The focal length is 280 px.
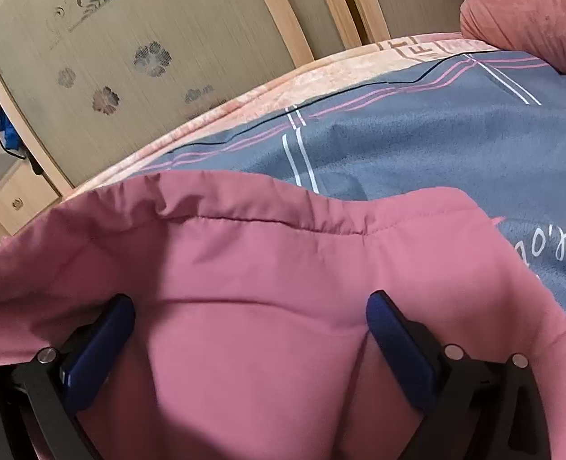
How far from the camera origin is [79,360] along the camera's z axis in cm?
6.0

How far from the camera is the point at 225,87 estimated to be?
1.965ft

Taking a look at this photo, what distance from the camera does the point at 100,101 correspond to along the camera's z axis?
0.54 meters

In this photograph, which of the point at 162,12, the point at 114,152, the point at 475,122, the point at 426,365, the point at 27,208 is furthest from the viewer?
the point at 27,208

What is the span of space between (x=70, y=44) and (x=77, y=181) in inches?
16.27

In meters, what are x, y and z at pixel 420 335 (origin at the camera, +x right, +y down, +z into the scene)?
(0.049, 0.037, 0.084)

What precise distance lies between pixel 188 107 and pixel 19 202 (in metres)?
0.80

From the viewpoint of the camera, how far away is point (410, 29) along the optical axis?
0.55 meters

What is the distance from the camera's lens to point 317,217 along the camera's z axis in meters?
0.16

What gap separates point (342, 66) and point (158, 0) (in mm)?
445

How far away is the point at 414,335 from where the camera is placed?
3.31 inches

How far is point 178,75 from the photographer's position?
55.3 cm

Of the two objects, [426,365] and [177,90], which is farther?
[177,90]

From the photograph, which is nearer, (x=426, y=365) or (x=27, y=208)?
(x=426, y=365)

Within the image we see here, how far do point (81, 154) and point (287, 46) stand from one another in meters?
0.63

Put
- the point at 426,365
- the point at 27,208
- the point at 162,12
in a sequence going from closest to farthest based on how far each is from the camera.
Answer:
the point at 426,365 < the point at 162,12 < the point at 27,208

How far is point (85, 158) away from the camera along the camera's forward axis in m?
0.62

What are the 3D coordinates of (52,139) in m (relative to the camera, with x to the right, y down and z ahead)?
(-0.651, -0.255, 0.551)

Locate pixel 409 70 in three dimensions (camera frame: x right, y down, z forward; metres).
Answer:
(0.203, -0.240, 0.344)

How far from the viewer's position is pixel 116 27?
42.8 cm

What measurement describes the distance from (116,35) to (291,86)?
0.45 metres

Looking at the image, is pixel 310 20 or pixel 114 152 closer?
pixel 310 20

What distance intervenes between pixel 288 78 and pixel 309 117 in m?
0.28
